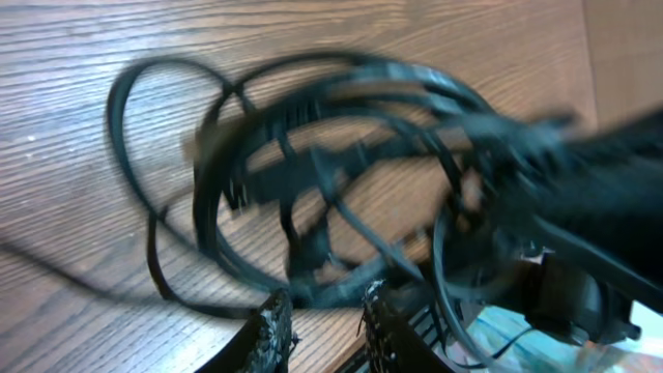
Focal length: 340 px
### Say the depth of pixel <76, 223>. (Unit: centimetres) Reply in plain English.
The z-distance from the camera to pixel <76, 223> is 21.1 cm.

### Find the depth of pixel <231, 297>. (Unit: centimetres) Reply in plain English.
Pixel <231, 297> has a depth from the camera of 27.0 cm.

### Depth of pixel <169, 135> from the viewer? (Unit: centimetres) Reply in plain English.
Seen from the camera, pixel <169, 135> lies at a depth of 24.1 cm.

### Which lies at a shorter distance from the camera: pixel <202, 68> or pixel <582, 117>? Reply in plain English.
Between pixel <582, 117> and pixel <202, 68>, the nearer to the camera turns out to be pixel <202, 68>.

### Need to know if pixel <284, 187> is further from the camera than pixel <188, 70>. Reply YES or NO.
NO

